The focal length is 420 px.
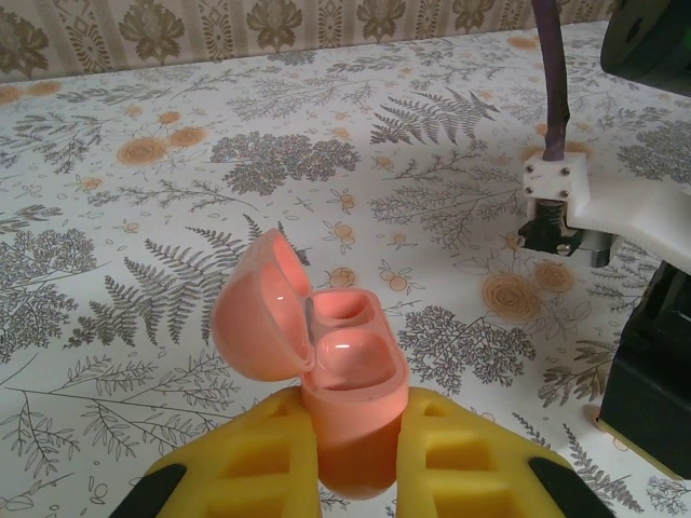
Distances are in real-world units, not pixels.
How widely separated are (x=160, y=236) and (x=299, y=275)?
0.768 feet

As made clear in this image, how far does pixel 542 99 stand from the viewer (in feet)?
1.539

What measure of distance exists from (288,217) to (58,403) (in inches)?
7.35

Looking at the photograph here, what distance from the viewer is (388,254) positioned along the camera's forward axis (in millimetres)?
309

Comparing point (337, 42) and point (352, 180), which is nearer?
point (352, 180)

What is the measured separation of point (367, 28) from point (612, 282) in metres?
0.448

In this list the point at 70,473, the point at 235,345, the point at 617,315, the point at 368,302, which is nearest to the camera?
the point at 235,345

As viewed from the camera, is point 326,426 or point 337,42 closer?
point 326,426

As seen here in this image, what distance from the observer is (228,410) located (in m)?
0.229

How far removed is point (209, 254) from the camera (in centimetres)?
29.9

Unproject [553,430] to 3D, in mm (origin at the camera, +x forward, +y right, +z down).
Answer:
(233, 114, 95)

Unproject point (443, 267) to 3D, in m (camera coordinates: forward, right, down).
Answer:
(0.304, 0.068, 0.005)

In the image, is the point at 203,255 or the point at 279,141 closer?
the point at 203,255

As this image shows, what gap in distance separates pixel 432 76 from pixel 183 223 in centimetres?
33.9

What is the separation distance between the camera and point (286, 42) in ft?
1.767

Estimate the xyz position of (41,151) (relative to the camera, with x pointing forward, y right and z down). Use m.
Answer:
(0.362, -0.268, -0.094)

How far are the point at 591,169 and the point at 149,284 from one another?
38.9 cm

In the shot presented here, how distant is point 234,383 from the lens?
9.43 inches

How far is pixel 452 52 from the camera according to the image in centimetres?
53.4

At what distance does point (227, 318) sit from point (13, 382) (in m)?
0.238

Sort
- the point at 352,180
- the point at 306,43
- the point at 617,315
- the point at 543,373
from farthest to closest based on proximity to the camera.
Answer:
1. the point at 306,43
2. the point at 352,180
3. the point at 617,315
4. the point at 543,373

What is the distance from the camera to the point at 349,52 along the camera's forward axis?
0.518 m

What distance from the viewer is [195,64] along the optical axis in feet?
1.564
